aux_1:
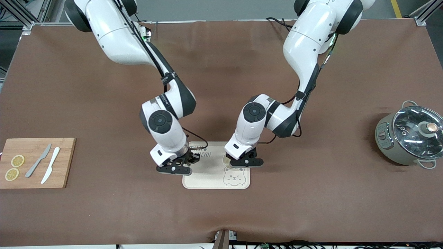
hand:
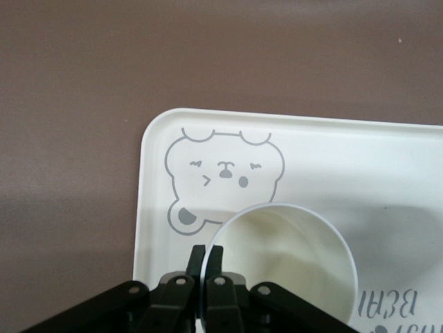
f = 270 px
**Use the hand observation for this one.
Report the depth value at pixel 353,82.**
About 253 mm.

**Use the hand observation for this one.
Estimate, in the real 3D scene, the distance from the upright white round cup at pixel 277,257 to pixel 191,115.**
About 136 mm.

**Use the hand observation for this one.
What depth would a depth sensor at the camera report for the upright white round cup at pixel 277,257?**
About 214 mm.

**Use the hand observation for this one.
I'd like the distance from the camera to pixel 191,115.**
About 226 mm.

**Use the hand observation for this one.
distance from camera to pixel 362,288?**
About 232 mm.

